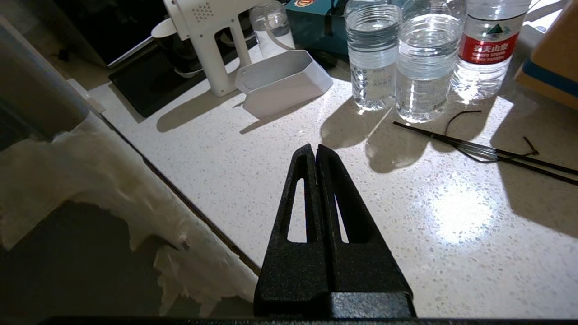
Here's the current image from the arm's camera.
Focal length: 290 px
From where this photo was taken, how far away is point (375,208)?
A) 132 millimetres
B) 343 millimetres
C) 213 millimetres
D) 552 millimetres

B)

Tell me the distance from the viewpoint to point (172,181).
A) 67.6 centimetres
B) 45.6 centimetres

B)

